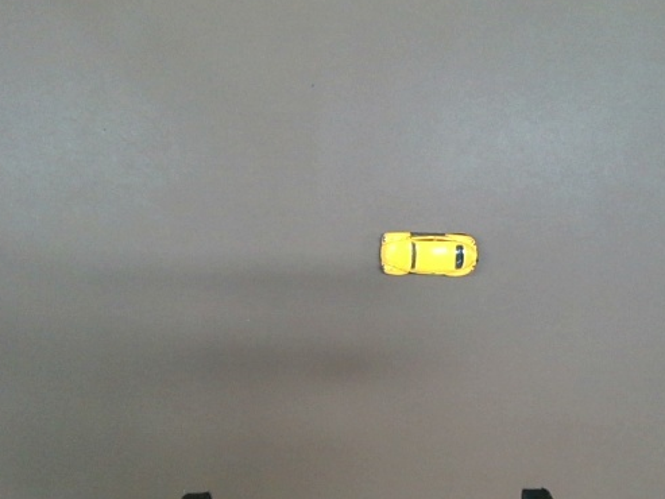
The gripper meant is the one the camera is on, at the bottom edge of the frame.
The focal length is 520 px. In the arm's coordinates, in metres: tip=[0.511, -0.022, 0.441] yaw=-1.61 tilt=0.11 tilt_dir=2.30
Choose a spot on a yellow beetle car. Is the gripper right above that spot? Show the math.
Yellow beetle car: at (408, 252)
Where the gripper would land: (422, 285)
Offset right in the image ≈ -0.014 m
Offset up in the image ≈ 0.041 m
Image right, in the arm's axes = (cos(yaw), sin(yaw)) = (cos(-1.61), sin(-1.61)) = (-0.039, -0.999)
Image up, in the arm's axes = (-sin(yaw), cos(yaw)) = (0.999, -0.039)
Move = offset right * image right + offset up * image up = -0.014 * (-0.039, -0.999) + 0.041 * (0.999, -0.039) = (0.042, 0.012) m
Target = tip + move = (0.511, -0.022) + (0.042, 0.012) = (0.553, -0.010) m
Distance to move = sqrt(0.042^2 + 0.012^2) = 0.044 m
Lined up (within 0.02 m)? 0.044 >= 0.02, so no
